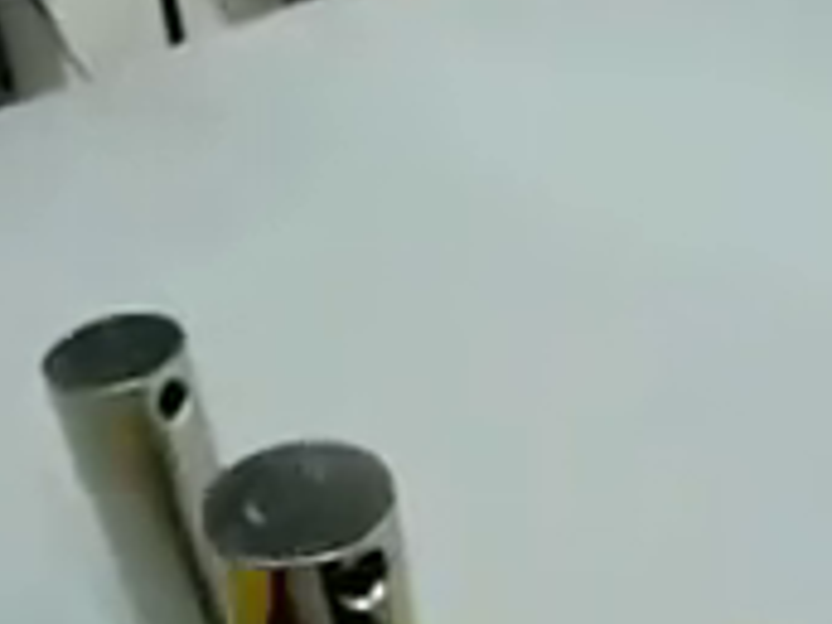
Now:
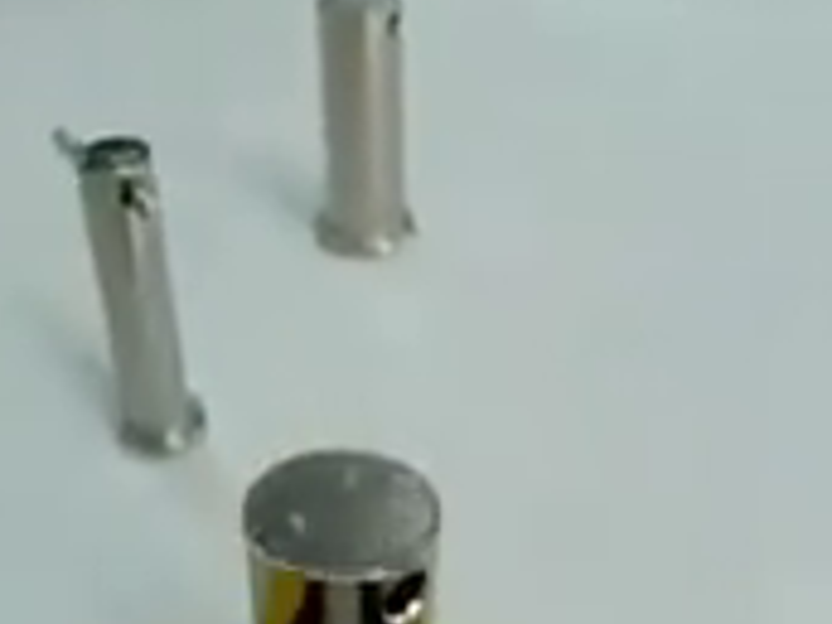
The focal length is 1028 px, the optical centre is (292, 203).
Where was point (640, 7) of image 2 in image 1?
[695, 171]
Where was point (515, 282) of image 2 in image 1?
out of view
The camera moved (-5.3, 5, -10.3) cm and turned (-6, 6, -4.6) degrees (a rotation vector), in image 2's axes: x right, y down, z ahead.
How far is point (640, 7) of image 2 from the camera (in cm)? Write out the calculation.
Same point in image 1: (695, 171)
Lens distortion: too large to triangulate
Depth by eye ≈ 41.0 cm
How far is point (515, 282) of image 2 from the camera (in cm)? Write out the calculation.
Same point in image 1: out of view, so can't triangulate
Depth by eye ≈ 24.0 cm
